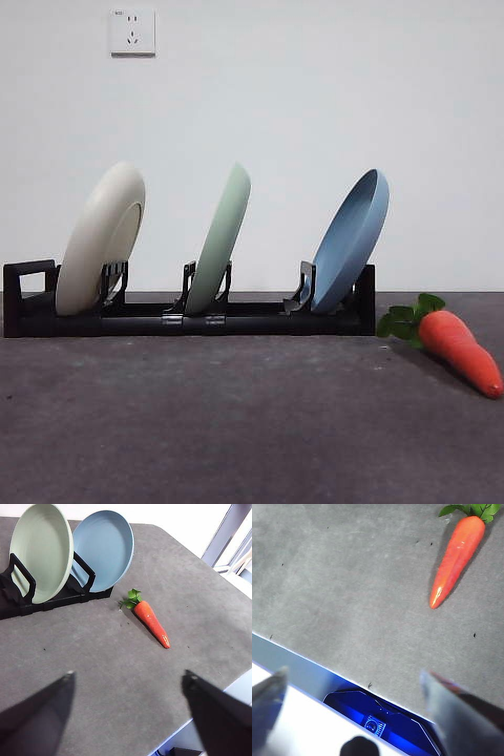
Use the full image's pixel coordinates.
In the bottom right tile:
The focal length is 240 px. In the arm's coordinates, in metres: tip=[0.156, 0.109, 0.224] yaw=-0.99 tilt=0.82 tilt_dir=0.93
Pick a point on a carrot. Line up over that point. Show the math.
Carrot: at (457, 555)
Spot straight below the gripper: (408, 705)
Gap right in the picture ≈ 0.087 m
Gap up in the picture ≈ 0.196 m
Picture right, in the arm's axes = (cos(yaw), sin(yaw)) = (cos(-0.99), sin(-0.99)) = (0.549, -0.836)
Picture up, in the arm's axes = (-sin(yaw), cos(yaw)) = (0.836, 0.549)
Move = gap right × picture right + gap up × picture up = 0.087 × (0.549, -0.836) + 0.196 × (0.836, 0.549) = (0.212, 0.035) m
Target = tip + move = (0.156, 0.109) + (0.212, 0.035) = (0.368, 0.144) m
Distance to move = √(0.212² + 0.035²) = 0.215 m
Already lined up (within 0.02 m)? 0.215 ≥ 0.02, so no
